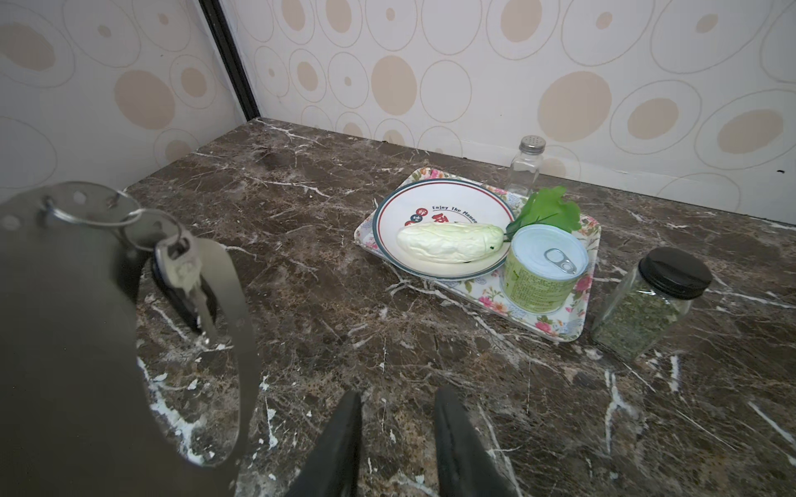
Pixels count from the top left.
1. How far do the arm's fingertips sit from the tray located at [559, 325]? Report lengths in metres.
0.276
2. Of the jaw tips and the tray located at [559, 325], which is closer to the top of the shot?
the tray located at [559, 325]
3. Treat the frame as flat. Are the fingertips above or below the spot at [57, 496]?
above
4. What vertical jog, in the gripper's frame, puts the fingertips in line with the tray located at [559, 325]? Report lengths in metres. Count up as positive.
-0.120
